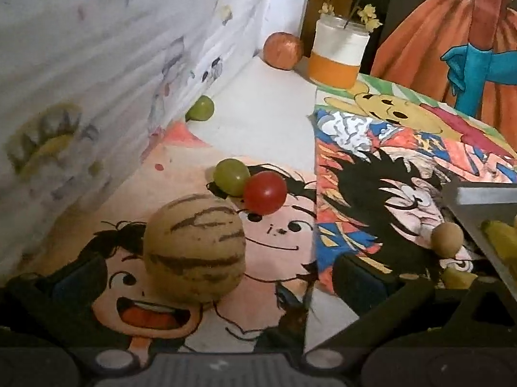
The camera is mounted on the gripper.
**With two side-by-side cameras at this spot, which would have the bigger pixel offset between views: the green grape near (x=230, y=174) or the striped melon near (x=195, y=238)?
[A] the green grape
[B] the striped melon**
[B] the striped melon

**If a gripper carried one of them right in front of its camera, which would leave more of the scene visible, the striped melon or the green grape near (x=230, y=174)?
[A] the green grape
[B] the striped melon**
[A] the green grape

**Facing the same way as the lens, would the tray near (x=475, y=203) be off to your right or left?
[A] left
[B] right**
[B] right

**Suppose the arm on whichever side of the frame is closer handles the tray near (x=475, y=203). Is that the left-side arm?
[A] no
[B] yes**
[A] no

